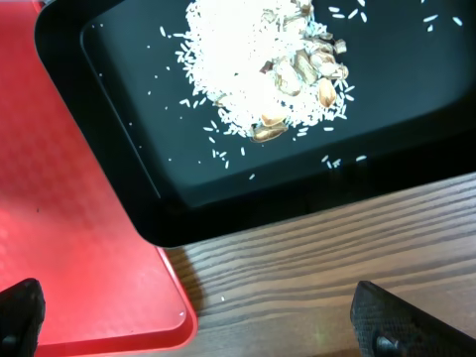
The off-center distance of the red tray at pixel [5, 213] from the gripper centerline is 7.8 in to the left.
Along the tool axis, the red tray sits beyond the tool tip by 8.3 in.
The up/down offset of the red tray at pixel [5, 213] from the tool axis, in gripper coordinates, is 3.9 in down.
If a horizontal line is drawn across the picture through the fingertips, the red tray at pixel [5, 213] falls above it.
